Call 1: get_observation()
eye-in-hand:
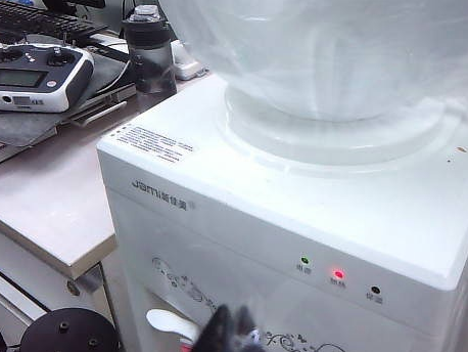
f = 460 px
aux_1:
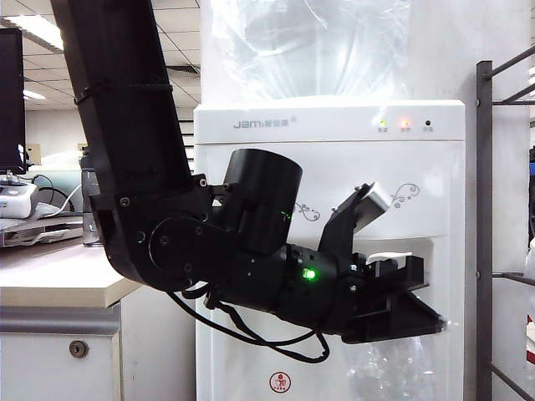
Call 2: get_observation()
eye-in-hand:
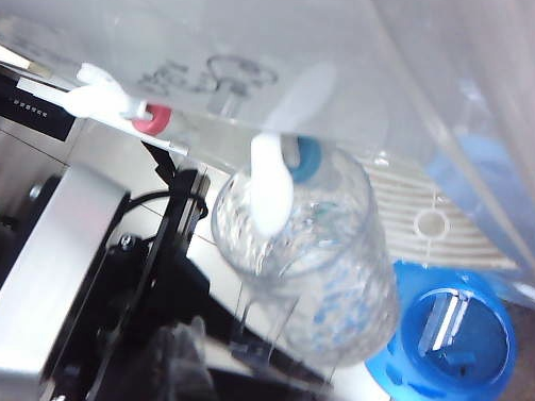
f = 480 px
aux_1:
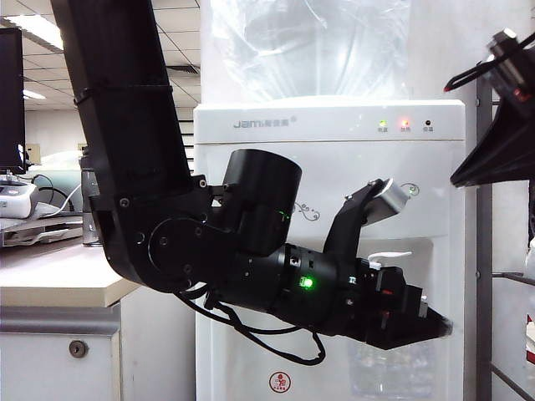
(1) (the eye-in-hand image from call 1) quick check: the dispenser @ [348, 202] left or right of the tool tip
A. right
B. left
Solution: A
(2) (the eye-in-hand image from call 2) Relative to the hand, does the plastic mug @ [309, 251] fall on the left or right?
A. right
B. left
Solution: A
